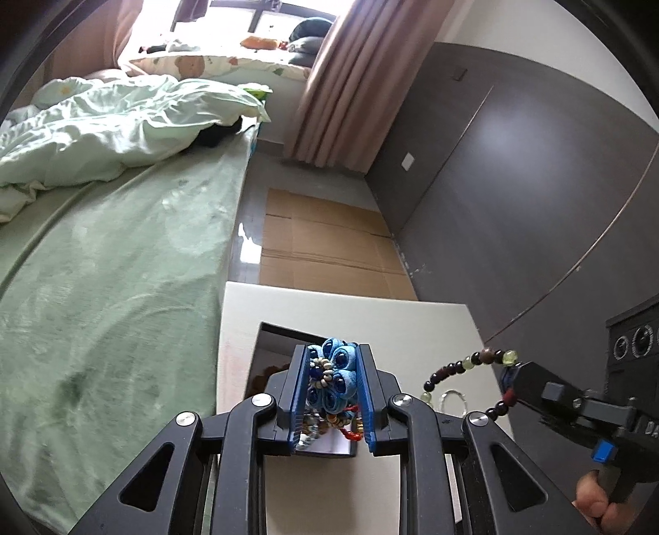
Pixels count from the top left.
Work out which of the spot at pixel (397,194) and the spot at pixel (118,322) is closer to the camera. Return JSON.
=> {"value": "spot at pixel (118,322)"}
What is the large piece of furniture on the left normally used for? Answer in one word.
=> Sleeping
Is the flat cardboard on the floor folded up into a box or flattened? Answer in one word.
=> Flattened
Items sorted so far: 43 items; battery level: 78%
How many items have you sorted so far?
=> 43 items
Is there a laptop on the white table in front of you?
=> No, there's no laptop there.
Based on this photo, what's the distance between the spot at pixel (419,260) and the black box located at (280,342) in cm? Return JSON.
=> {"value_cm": 97.1}
